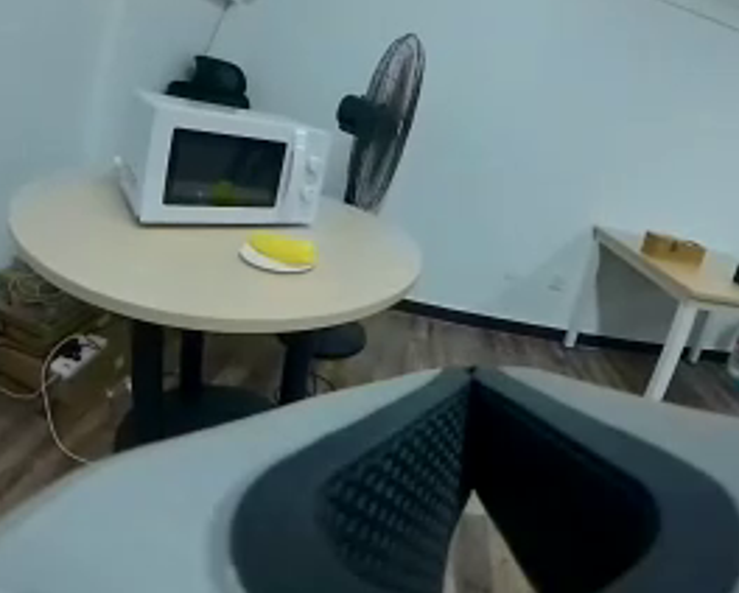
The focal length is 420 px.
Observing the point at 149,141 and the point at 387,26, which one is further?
the point at 387,26

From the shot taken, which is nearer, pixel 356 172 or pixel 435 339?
pixel 356 172

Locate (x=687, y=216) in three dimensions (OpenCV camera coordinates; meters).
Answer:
(1.854, -0.372, 2.032)

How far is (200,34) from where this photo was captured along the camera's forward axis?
180.6 cm

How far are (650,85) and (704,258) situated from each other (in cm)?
101.5

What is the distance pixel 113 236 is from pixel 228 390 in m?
0.84

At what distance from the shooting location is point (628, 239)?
6.308 feet

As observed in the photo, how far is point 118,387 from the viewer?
1506 millimetres

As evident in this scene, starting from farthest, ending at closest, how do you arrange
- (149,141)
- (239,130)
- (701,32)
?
(701,32) → (239,130) → (149,141)

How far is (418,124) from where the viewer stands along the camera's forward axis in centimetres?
206.9

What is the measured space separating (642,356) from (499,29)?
2.19 meters

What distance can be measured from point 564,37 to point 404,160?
3.648 feet

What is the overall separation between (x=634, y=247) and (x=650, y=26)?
4.199ft

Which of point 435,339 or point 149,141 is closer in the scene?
point 149,141

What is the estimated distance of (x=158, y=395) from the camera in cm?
101.9

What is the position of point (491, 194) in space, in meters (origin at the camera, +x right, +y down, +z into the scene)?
(0.651, -0.535, 2.167)

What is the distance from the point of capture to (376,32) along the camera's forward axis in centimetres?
191.2

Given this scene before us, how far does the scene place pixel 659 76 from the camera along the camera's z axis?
175.1 cm

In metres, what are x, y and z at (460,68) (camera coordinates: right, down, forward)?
(0.447, -1.168, 1.923)

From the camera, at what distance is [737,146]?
5.924 feet

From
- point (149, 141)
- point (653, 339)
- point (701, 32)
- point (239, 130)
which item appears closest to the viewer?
point (149, 141)

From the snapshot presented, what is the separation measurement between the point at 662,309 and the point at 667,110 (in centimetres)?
122.5

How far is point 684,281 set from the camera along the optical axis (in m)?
1.34
